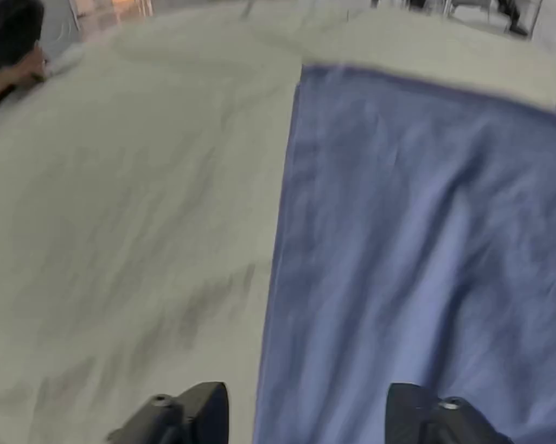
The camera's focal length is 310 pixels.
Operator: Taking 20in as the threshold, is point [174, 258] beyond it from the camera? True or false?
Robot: false
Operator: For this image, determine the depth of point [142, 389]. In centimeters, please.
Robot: 15.5cm
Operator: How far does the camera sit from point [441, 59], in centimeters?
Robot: 48.2cm
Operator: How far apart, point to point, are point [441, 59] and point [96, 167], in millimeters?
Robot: 585mm
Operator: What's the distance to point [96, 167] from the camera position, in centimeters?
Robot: 29.8cm
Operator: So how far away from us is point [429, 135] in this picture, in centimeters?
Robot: 29.9cm
